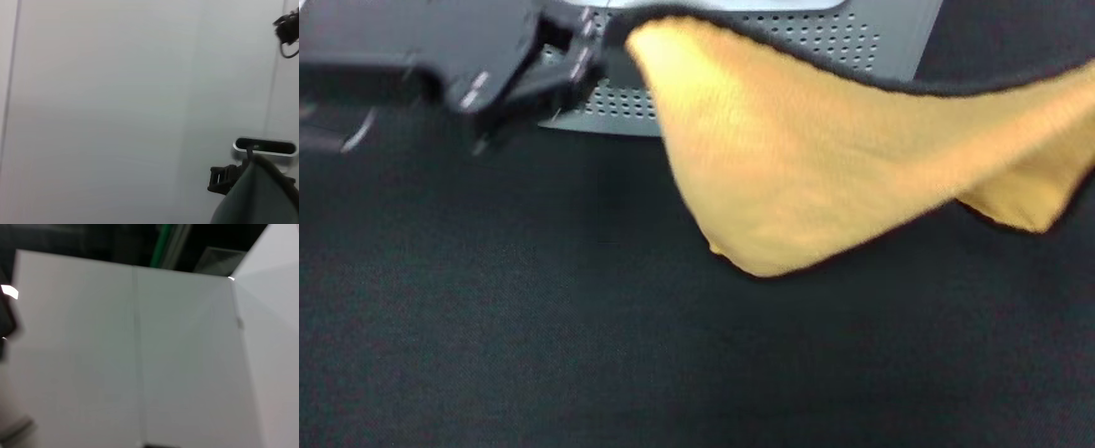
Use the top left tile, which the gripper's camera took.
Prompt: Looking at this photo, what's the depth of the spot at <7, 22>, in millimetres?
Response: It's 792 millimetres away.

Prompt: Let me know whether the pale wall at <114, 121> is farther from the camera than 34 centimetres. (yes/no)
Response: yes

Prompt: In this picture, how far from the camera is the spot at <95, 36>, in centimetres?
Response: It's 84.3 centimetres away.

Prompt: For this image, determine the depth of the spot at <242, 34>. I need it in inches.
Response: Estimated at 35.3 inches.

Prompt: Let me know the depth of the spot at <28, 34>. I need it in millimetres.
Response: The depth is 822 millimetres.

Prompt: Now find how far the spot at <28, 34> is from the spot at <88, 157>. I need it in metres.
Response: 0.285 metres or so.

